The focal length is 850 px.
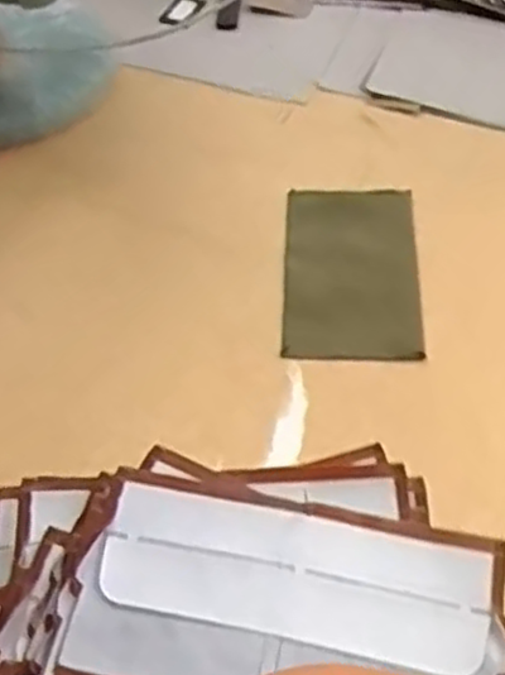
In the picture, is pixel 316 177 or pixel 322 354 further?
pixel 316 177

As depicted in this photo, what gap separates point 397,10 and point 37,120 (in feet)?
1.303

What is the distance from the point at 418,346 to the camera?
64.4 centimetres

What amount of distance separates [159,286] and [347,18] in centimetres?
40.9

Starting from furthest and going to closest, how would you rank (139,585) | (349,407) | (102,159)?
(102,159), (349,407), (139,585)

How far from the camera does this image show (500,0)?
2.926 feet

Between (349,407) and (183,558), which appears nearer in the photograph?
(183,558)

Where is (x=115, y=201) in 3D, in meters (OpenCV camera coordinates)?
(-0.115, -0.115, 0.720)

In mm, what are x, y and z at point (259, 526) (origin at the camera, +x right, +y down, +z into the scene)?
(4, 108, 490)

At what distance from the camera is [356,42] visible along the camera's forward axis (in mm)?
872

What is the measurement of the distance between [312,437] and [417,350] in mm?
111

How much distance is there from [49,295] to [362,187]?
0.937 feet

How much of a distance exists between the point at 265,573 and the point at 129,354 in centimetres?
23.5

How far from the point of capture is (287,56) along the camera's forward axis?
2.830 feet

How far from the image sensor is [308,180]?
75.1cm

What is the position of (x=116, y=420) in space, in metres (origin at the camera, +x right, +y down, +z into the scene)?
(-0.100, 0.061, 0.632)

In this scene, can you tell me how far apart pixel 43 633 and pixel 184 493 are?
10.7cm

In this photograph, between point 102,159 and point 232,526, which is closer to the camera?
point 232,526

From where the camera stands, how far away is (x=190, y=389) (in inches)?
25.10

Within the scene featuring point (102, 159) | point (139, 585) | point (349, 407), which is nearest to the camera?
point (139, 585)

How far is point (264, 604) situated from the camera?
0.470 m

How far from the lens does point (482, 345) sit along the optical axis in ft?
2.101

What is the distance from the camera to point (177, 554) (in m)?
0.484
